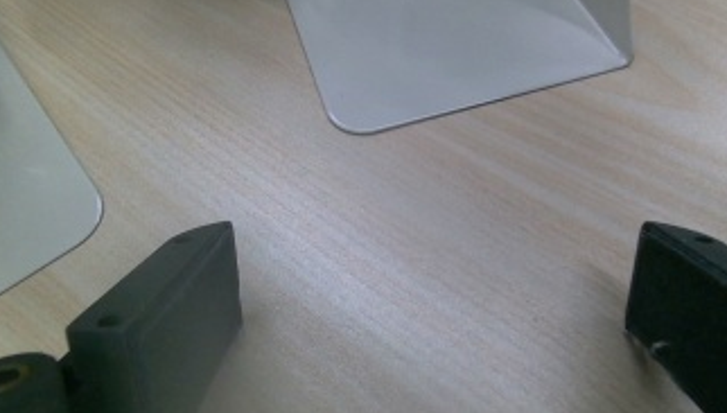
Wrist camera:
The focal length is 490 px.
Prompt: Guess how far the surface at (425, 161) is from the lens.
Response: It's roughly 12.3 centimetres from the lens.

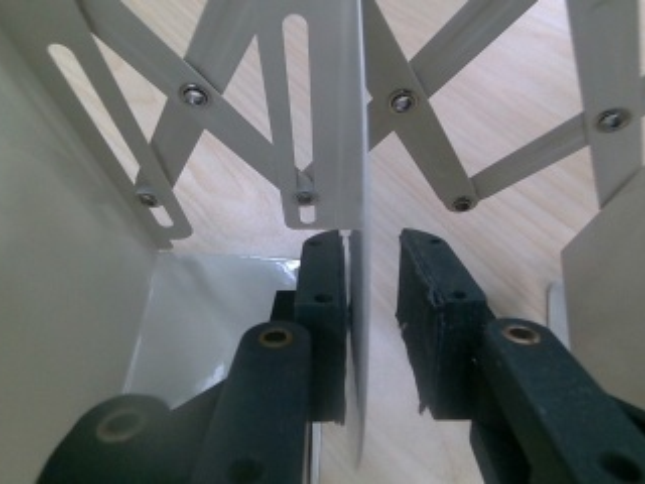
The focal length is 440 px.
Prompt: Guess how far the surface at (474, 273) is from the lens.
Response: It's roughly 21.0 centimetres from the lens.

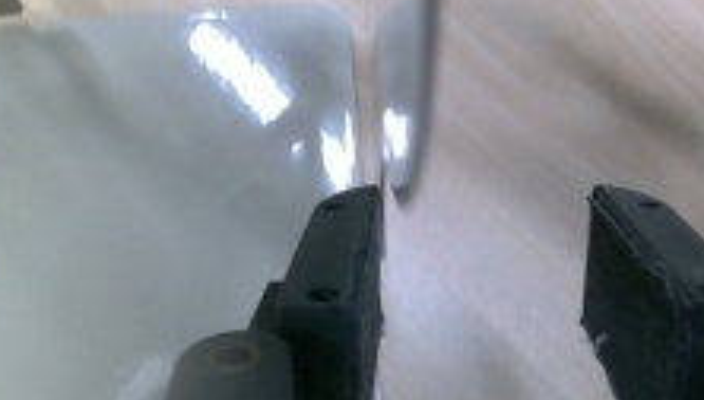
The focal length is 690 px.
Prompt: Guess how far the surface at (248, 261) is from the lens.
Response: It's roughly 15.0 centimetres from the lens.

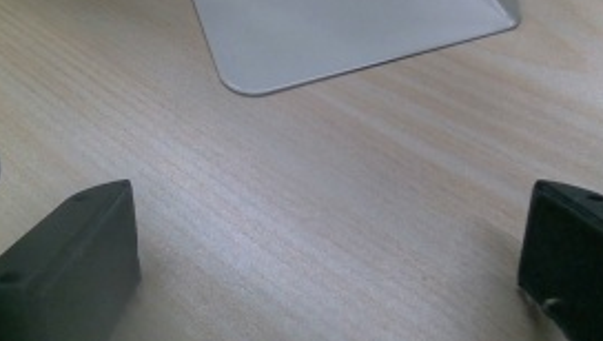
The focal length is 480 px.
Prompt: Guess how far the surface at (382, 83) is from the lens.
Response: It's roughly 13.0 centimetres from the lens.

